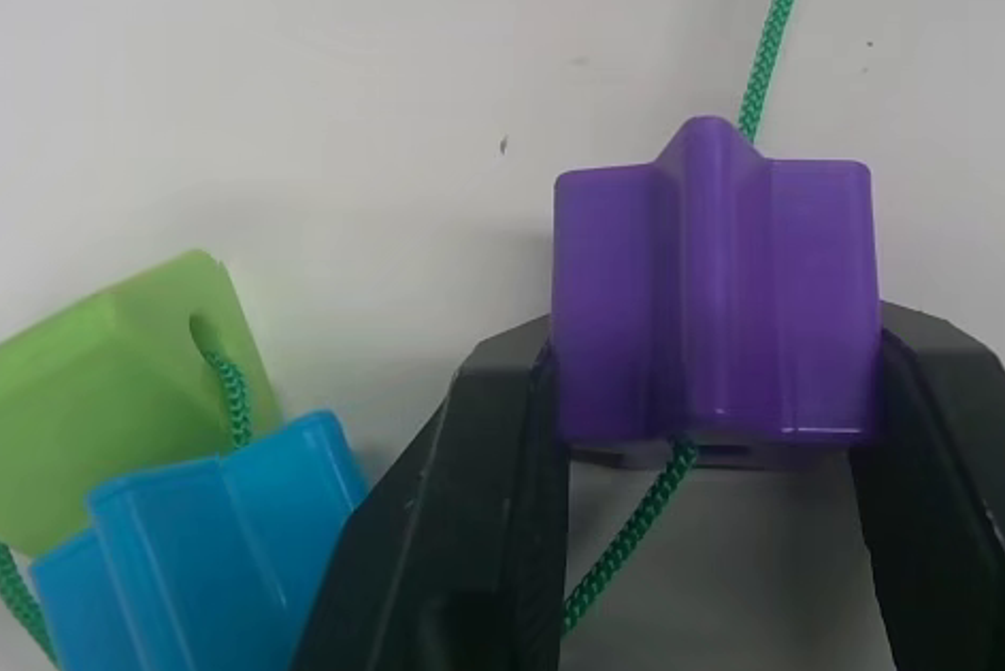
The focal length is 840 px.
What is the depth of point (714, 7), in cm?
11.9
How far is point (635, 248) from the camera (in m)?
0.086
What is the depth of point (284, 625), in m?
0.079
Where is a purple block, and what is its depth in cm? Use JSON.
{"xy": [714, 307], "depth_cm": 7.5}
